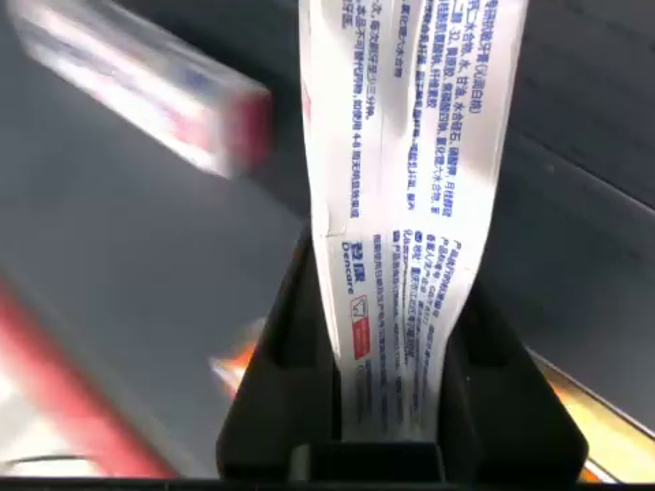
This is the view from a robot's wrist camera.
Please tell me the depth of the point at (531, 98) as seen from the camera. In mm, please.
~287mm
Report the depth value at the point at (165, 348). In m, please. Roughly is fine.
~0.27m
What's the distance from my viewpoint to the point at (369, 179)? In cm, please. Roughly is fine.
~7cm
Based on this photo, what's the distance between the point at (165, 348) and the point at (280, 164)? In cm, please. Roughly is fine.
~15cm
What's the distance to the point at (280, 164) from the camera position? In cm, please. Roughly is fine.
~34cm
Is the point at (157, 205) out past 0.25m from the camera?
yes
